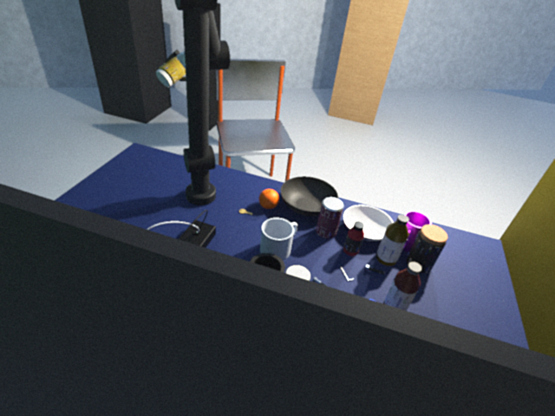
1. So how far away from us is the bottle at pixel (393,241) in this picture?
39.5 inches or so.
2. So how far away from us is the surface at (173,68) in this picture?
47.7 inches or so.
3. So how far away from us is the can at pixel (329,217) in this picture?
42.0 inches or so.
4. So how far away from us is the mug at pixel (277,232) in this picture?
42.5 inches or so.
